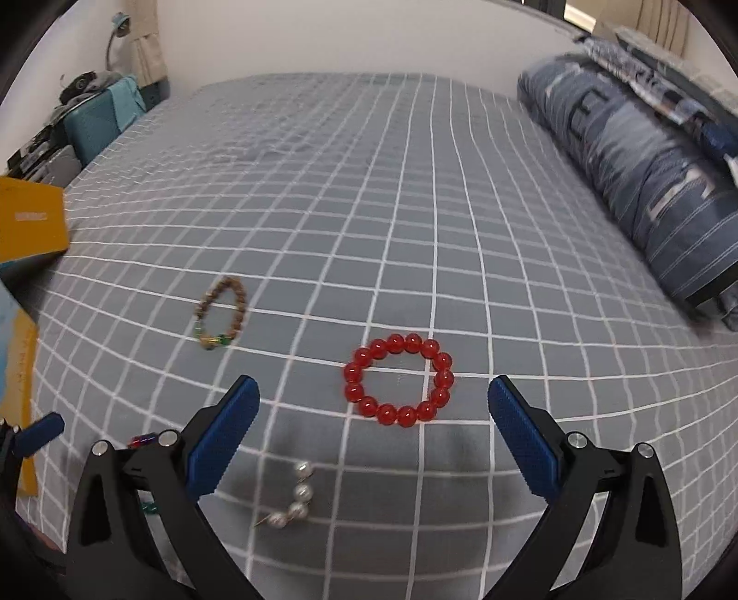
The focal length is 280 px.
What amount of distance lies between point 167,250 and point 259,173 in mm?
196

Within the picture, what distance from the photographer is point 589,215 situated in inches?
15.81

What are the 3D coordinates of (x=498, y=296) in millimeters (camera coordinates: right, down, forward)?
(114, -4, 251)

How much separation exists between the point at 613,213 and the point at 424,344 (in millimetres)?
533

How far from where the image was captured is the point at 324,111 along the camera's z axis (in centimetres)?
58.8

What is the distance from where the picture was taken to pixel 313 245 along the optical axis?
0.280m

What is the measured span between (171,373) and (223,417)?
14.7 centimetres

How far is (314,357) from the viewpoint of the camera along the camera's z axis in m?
0.200

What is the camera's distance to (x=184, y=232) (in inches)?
11.35

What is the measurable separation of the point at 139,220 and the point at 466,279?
1.498 ft

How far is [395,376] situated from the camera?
0.644 ft

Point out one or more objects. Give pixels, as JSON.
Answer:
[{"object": "red bead bracelet", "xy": [399, 385]}]

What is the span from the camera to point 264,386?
182mm

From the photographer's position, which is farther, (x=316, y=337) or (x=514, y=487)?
(x=316, y=337)

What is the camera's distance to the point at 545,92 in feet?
1.751

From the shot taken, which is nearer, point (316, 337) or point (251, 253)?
point (316, 337)

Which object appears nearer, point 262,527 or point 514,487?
point 262,527

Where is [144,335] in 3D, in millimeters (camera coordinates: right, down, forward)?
(-212, 32, 193)
